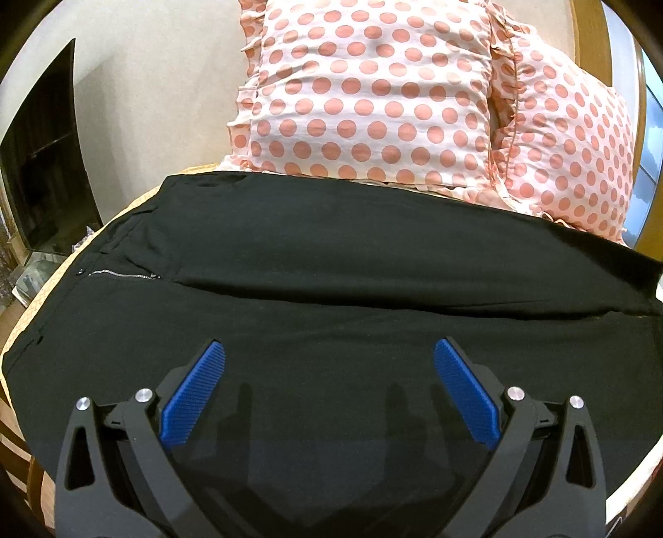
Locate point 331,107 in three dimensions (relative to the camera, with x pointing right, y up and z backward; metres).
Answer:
(0.001, 0.242, -0.323)

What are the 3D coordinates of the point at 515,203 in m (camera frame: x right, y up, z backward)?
(0.303, 0.111, -0.328)

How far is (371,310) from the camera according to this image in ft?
0.570

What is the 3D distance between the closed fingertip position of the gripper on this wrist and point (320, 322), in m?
0.035

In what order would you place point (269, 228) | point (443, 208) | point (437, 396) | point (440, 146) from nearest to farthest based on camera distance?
1. point (437, 396)
2. point (269, 228)
3. point (443, 208)
4. point (440, 146)

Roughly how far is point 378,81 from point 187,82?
1.489ft

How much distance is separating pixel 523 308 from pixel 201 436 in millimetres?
238

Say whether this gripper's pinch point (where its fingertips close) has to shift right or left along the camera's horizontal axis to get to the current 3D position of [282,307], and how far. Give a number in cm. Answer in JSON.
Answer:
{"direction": "left", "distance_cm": 3.3}

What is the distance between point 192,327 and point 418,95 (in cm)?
40.7

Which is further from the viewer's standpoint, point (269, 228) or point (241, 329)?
point (269, 228)

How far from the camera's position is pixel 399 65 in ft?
0.930

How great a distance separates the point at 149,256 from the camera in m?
0.206

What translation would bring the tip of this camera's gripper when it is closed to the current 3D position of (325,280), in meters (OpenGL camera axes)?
(-0.004, 0.028, -0.049)

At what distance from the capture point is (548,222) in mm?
290

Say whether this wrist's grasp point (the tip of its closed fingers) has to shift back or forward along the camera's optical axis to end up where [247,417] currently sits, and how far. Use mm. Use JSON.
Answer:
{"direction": "back", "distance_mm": 20}

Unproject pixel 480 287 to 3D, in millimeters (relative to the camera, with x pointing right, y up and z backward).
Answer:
(115, -12, -172)

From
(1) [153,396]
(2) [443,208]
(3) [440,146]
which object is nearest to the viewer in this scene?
(1) [153,396]

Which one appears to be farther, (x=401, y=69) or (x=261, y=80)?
(x=261, y=80)

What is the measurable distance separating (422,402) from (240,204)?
0.871 feet

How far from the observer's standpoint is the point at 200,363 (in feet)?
0.278

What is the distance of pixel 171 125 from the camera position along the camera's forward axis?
1.553 feet

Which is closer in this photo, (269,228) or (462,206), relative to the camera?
(269,228)

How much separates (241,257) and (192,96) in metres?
0.528

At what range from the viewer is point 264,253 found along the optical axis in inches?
7.67

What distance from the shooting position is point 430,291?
0.564 ft

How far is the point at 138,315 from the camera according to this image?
0.155m

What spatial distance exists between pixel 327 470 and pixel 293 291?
118mm
